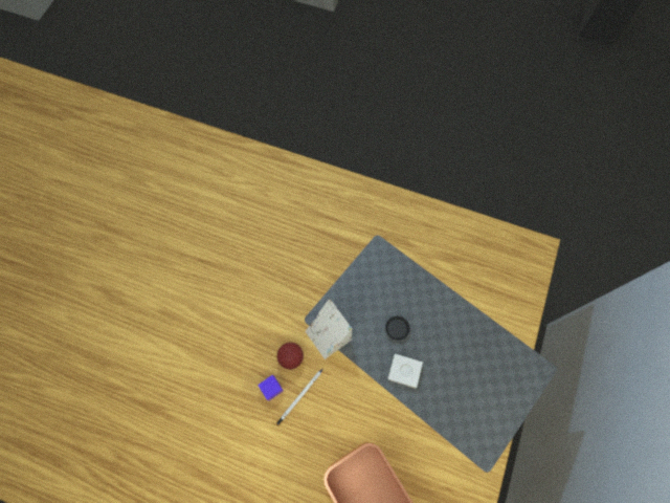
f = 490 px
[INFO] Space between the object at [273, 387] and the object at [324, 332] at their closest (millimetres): 107 mm
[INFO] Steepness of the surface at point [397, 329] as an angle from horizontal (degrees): 0°
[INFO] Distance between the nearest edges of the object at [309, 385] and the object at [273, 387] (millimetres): 31 mm
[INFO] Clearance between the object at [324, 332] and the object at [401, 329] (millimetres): 76 mm
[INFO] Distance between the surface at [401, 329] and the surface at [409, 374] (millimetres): 98 mm
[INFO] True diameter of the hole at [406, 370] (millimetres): 27 mm
